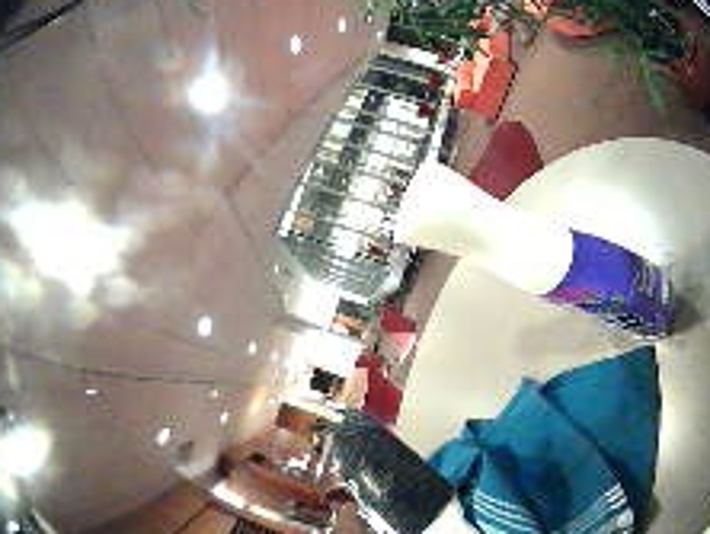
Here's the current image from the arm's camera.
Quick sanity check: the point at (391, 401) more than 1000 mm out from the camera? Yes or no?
Yes
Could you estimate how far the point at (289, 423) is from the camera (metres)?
5.154 m
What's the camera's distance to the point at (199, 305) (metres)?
3.011 m
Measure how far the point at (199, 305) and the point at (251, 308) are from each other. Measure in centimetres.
145.1 cm
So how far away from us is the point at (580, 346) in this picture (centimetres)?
20.1 cm
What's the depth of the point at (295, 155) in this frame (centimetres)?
435.0 cm
